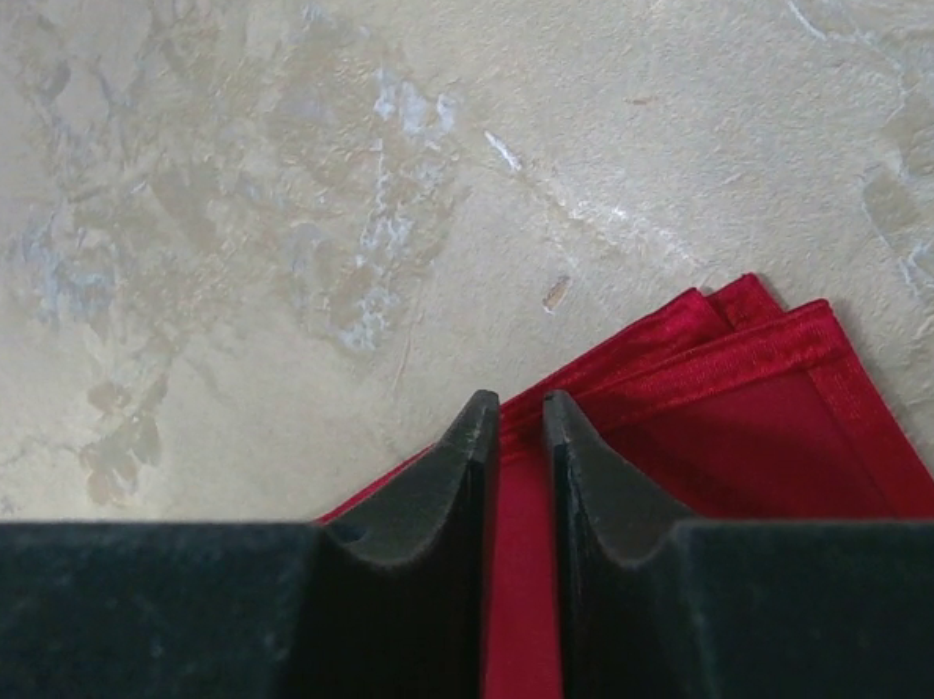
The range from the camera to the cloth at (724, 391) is 13.6 centimetres.
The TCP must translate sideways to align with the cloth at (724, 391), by 4.1 centimetres to the right.
